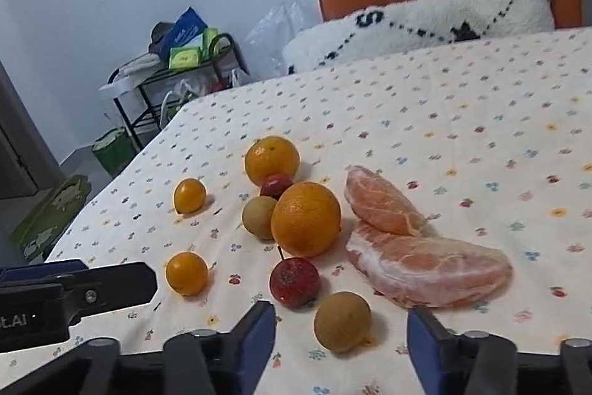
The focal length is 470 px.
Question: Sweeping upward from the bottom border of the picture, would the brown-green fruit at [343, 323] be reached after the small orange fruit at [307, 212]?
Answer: no

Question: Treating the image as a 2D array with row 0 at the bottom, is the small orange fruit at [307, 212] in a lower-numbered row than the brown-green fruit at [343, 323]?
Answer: no

